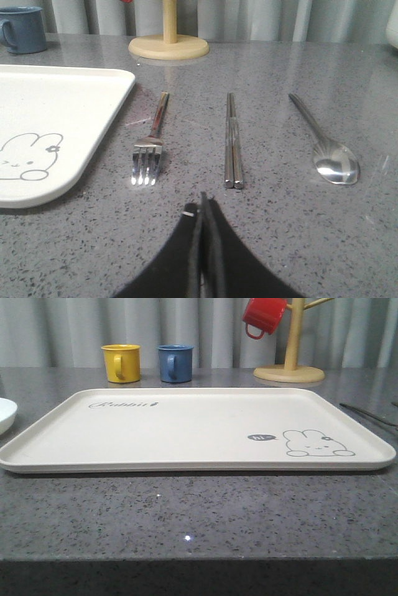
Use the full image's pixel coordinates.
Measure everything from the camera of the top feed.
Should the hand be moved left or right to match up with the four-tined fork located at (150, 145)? Hmm, left.
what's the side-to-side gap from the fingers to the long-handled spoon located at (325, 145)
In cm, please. Around 12 cm right.
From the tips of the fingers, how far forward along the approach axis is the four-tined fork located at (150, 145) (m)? Roughly 0.14 m ahead of the tips.
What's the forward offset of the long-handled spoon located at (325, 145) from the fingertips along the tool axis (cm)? 17 cm in the pointing direction.
